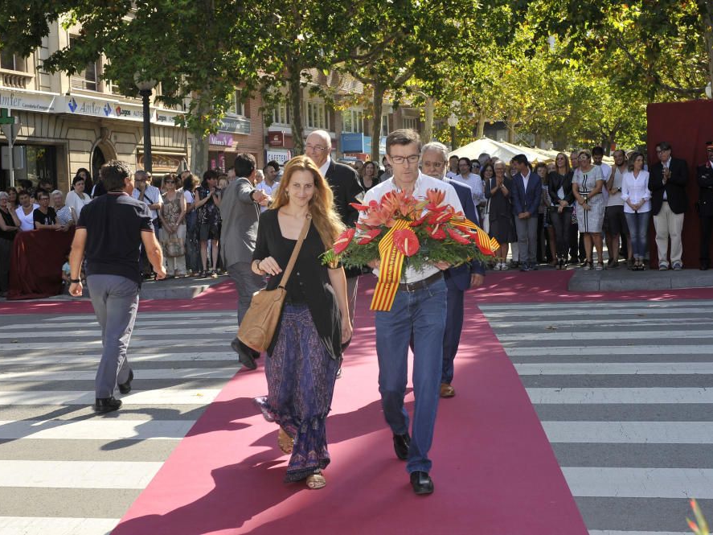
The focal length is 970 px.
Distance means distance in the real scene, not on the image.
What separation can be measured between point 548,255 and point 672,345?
32.9ft

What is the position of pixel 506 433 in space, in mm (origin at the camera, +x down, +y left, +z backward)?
(1120, -1012, -6576)

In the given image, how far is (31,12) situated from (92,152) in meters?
11.2

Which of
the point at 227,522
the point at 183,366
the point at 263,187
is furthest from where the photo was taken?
the point at 263,187

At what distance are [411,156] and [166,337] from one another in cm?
678

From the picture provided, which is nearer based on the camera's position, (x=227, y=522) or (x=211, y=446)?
(x=227, y=522)

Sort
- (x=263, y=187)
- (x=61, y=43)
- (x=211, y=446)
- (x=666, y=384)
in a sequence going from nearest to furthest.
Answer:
(x=211, y=446) < (x=666, y=384) < (x=263, y=187) < (x=61, y=43)

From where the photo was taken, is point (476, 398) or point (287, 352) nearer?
point (287, 352)

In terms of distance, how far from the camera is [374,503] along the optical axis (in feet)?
17.1

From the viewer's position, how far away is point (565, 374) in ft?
27.7

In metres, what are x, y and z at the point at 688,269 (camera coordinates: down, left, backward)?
(0.04, -5.53, -16.18)

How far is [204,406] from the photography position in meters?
7.81

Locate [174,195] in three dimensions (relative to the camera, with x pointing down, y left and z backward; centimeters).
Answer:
(-139, 350, -1871)

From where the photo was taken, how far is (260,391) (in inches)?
327

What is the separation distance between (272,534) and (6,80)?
2650cm

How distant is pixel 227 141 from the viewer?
43.7 metres

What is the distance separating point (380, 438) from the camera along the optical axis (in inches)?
259

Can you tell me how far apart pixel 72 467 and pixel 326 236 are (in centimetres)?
220

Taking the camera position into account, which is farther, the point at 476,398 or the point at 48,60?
the point at 48,60

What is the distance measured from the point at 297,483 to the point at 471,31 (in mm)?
23713

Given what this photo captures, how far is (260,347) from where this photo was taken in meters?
5.72

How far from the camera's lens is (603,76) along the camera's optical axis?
28.6 metres

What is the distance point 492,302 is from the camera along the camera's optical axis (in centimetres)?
1420
